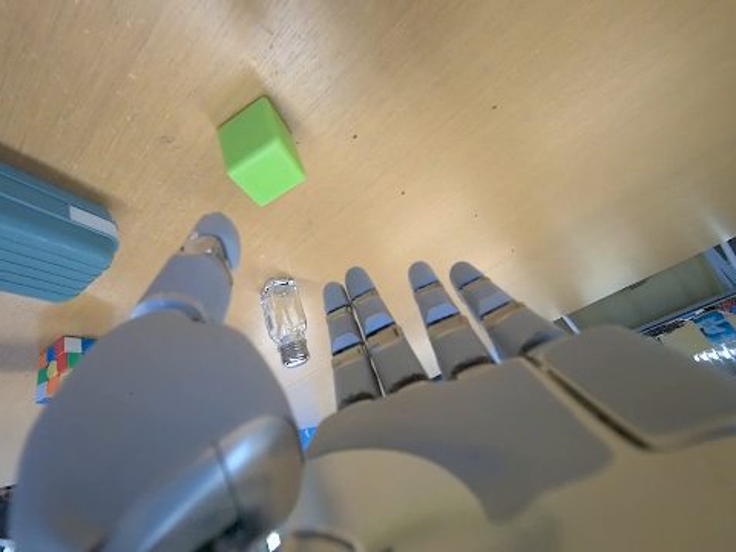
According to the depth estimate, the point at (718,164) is 633 mm from the camera.
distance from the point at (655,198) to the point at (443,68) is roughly 576 mm
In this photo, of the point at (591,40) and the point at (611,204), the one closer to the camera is the point at (591,40).
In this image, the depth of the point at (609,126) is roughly 418 mm.
